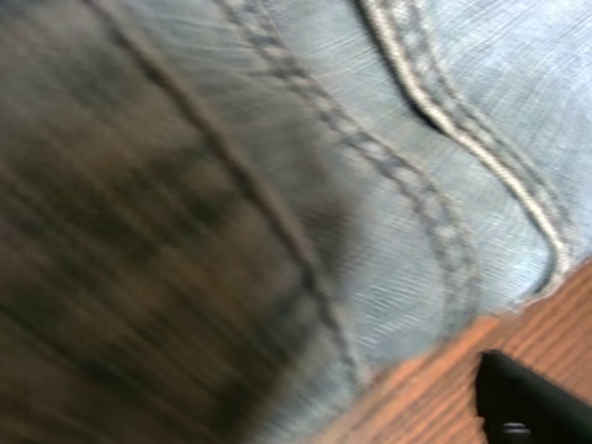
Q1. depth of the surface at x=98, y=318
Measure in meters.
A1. 0.09 meters

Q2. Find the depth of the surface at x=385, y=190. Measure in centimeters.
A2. 11 centimeters

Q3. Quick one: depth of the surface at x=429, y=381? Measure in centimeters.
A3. 14 centimeters

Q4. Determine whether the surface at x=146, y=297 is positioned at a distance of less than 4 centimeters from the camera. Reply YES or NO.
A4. NO

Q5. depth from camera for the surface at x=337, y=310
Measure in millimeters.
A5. 112 millimeters

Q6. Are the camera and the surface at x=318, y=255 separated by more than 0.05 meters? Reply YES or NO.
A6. YES

